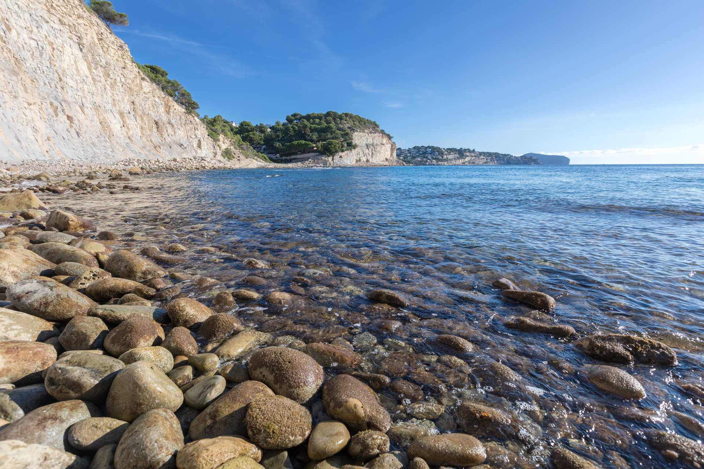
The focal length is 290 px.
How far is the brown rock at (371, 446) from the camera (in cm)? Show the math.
Opposite edges: (348, 445), (389, 445)
True size ≈ 35.8 cm
Size in the image = 389 − 348 = 41 px
Depth = focal length × true size / size in the image = 290 × 35.8 / 41 = 253.2 cm
